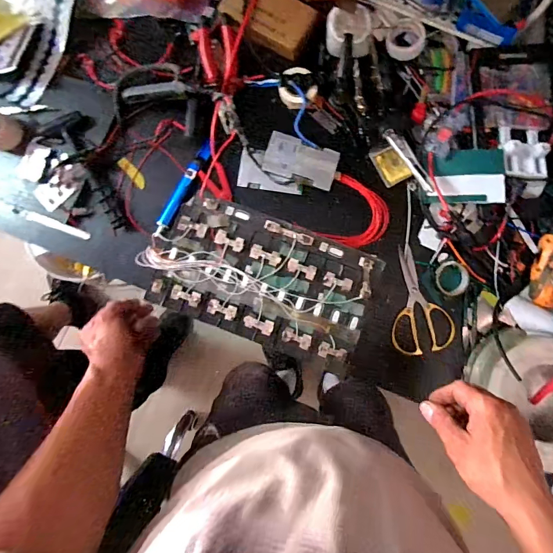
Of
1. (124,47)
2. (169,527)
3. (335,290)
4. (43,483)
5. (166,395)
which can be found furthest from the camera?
(166,395)

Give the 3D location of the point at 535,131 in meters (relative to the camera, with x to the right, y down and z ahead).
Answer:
(0.456, -0.256, 0.598)

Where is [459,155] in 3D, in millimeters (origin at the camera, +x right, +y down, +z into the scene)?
(316, -210, 608)

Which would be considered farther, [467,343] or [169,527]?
[467,343]

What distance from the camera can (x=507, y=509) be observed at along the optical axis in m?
0.342

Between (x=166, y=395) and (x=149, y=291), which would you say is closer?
(x=149, y=291)

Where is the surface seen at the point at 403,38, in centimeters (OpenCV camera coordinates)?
(22.6, -42.4, 61.9)

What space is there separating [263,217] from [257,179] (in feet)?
0.403

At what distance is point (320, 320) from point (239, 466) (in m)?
0.240

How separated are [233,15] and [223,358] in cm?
127.5

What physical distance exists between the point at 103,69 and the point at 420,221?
62.5 cm

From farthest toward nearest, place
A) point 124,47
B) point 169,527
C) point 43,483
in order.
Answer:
point 124,47, point 43,483, point 169,527

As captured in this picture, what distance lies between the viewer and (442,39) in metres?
0.637

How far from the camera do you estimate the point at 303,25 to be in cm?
62.5

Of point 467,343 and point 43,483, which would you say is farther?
point 467,343

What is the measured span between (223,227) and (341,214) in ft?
0.680

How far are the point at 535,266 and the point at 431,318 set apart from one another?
192mm

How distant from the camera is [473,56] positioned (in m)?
0.571

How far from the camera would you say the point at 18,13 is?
25.71 inches

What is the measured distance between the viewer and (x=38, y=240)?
70.9 cm

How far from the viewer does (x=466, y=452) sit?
0.381 meters

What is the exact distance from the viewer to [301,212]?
0.661 metres

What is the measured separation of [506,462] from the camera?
0.357 m
